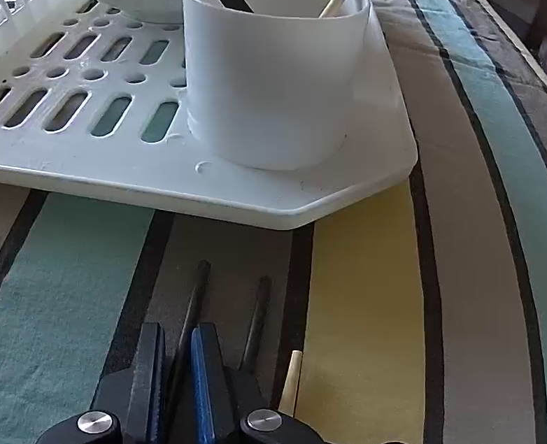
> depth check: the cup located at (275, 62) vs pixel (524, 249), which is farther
Pixel (524, 249) sits farther back.
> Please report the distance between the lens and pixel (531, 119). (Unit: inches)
The depth is 10.1 in.
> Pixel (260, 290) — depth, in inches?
Estimated at 5.6 in.
